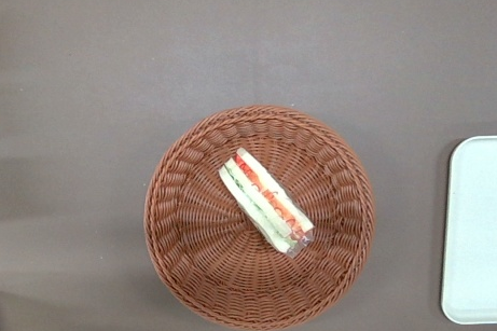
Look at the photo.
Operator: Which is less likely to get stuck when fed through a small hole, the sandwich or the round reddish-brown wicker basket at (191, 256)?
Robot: The sandwich
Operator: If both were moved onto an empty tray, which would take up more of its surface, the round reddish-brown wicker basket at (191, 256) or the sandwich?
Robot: The round reddish-brown wicker basket
